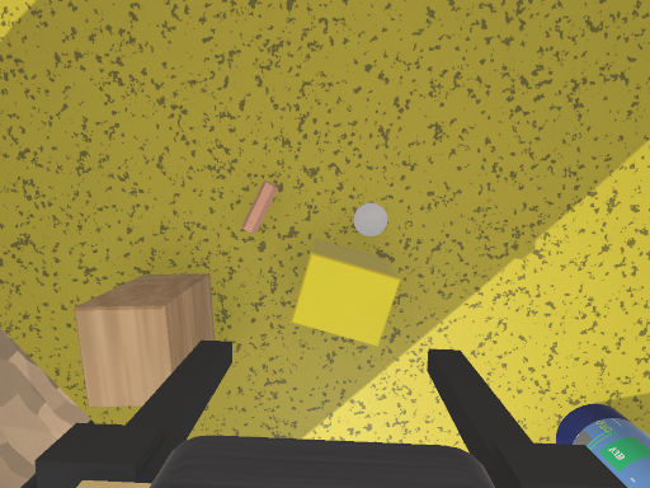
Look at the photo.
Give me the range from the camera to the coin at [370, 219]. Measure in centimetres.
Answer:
Approximately 21.7 cm
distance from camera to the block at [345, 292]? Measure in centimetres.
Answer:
Approximately 17.6 cm
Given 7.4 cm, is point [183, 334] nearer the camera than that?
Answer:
No
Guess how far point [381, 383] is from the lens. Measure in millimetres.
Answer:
Approximately 237 mm
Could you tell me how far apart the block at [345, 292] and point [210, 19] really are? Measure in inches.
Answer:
Approximately 6.8 in
